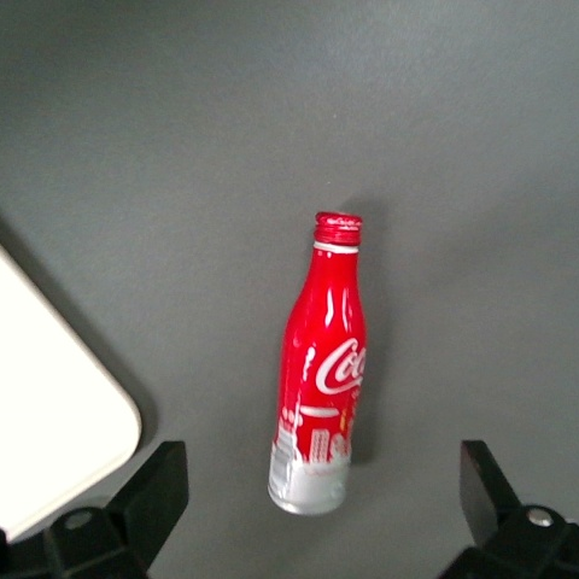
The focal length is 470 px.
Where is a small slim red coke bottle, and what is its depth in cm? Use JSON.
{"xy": [322, 375], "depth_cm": 25.7}
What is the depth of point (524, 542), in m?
0.09
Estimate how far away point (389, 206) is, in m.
0.29
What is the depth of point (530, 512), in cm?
9.8
